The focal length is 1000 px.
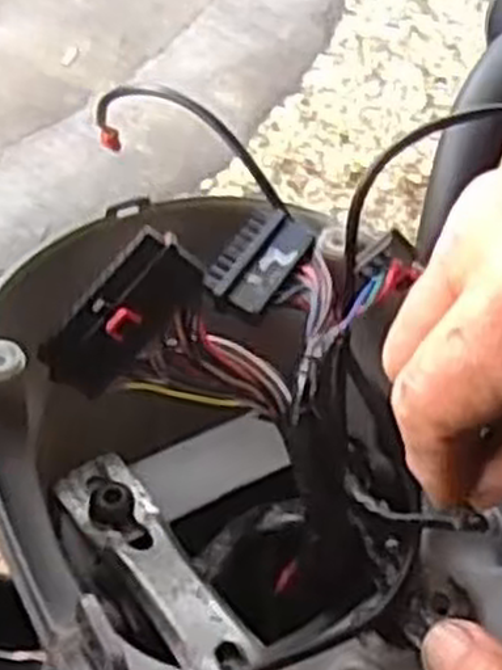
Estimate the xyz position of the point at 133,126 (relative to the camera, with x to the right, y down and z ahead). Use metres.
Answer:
(-0.187, -0.336, 1.613)

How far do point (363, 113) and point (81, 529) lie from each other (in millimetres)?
1425

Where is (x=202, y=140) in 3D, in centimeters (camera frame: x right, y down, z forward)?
(-7.7, -31.5, 161.3)

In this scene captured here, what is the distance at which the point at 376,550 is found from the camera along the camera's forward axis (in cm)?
32.0

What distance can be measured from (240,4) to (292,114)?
302 millimetres

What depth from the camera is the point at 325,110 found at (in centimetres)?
165.5

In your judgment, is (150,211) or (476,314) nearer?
(476,314)

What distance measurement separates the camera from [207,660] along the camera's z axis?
11.31 inches

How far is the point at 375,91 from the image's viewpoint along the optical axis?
1.680 m

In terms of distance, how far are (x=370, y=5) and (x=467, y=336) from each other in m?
1.690

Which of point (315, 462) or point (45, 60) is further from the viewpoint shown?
point (45, 60)

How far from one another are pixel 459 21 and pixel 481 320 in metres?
1.684

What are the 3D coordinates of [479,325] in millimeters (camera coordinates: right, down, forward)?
(52, -2, 223)

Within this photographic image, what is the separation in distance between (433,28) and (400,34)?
0.218 ft

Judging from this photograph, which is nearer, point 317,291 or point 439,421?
point 439,421

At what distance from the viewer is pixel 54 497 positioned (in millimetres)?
325

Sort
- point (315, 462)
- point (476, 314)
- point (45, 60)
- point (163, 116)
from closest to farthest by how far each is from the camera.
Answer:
point (476, 314) → point (315, 462) → point (163, 116) → point (45, 60)

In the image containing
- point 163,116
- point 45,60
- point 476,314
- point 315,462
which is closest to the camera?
point 476,314

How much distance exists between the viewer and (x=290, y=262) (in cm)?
32.0

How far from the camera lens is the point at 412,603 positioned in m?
0.309

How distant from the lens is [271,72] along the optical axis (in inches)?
66.87

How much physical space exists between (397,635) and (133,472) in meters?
0.097

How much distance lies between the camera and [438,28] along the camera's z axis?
1.761 meters
